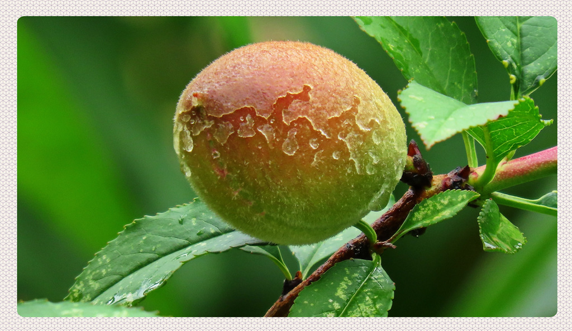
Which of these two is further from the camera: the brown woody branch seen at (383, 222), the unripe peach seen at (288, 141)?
The brown woody branch

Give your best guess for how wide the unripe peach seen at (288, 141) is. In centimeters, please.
4 centimeters

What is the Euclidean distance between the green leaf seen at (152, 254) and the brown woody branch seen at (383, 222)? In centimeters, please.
4 centimeters

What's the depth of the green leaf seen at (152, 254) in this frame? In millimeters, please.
134 millimeters

